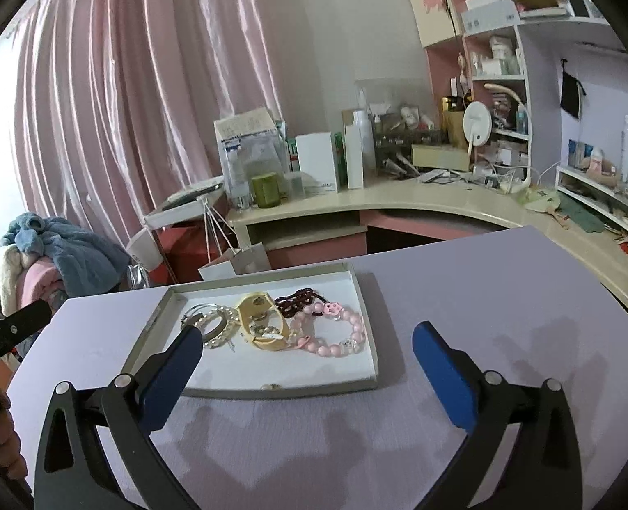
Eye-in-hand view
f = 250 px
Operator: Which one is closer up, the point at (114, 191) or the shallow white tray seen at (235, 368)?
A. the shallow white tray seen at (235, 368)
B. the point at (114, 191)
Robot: A
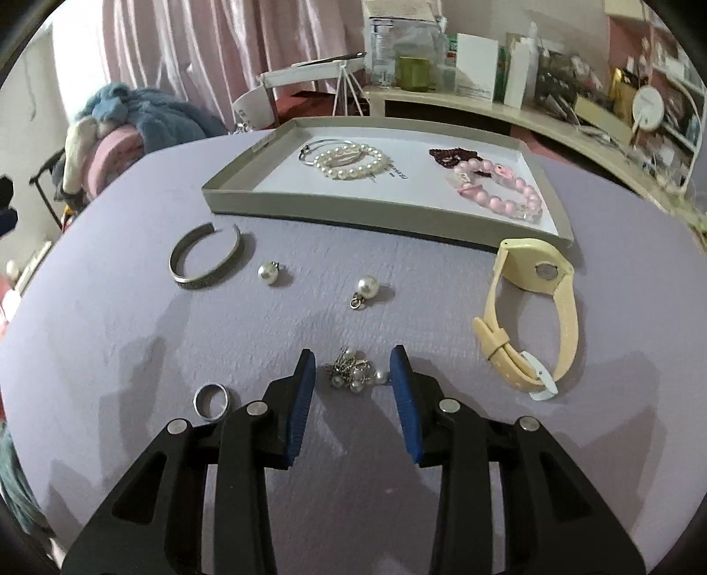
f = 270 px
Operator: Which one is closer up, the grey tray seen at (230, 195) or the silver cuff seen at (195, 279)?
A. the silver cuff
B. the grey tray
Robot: A
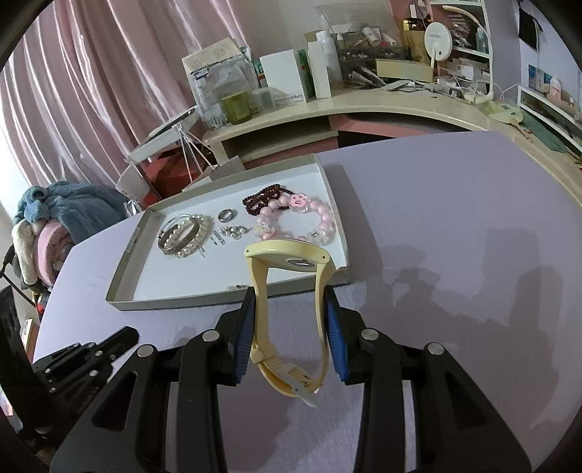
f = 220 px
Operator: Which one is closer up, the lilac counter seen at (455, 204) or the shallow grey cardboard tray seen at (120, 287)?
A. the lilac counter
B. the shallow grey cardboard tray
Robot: A
